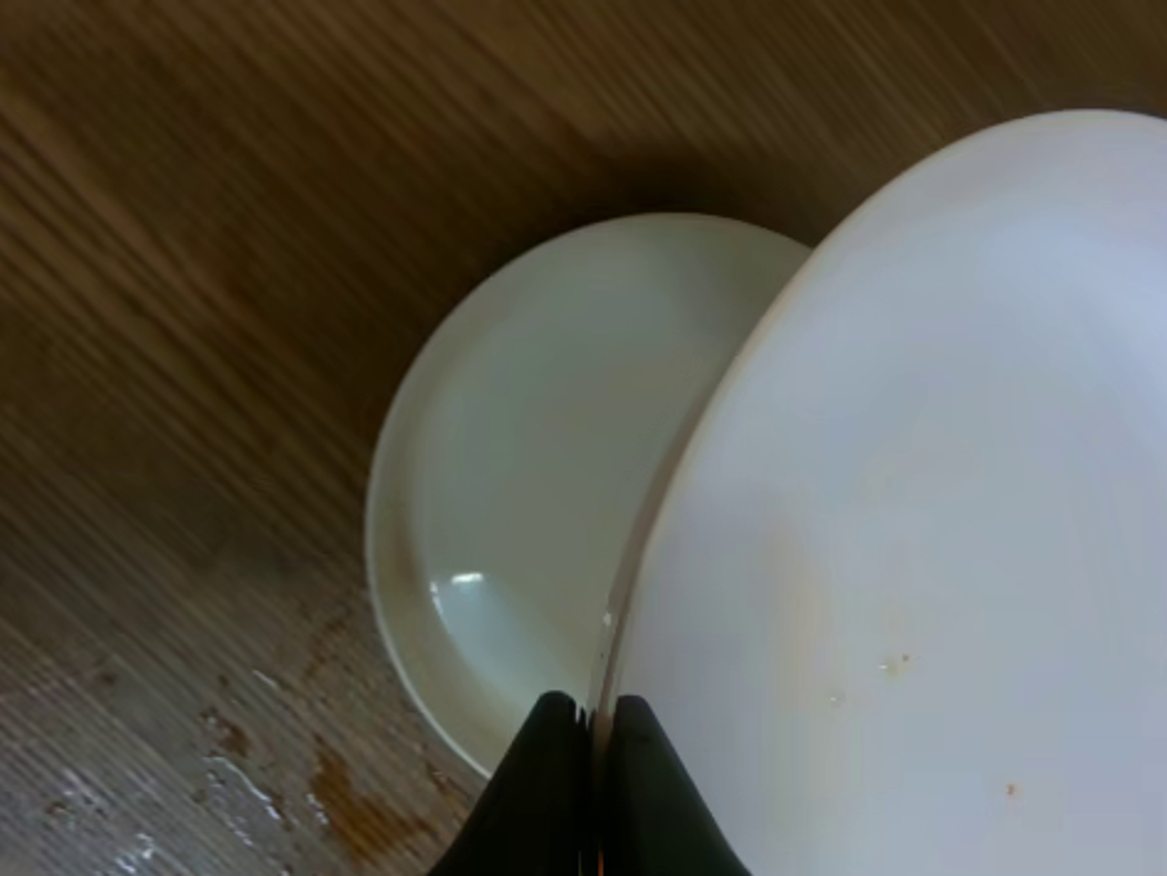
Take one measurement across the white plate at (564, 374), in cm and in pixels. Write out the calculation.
True size ≈ 16.1 cm
Edges: (416, 697), (656, 216)
Size in the image = √((656 - 416)² + (697 - 216)²) = 538 px
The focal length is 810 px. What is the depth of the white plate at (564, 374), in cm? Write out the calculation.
Distance from the camera = focal length × true size / size in the image = 810 × 16.1 / 538 = 24.2 cm
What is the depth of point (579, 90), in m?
0.25
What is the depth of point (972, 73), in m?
0.28
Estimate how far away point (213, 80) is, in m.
0.23
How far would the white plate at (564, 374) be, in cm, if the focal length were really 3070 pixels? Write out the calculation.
Distance from the camera = focal length × true size / size in the image = 3070 × 16.1 / 538 = 91.9 cm
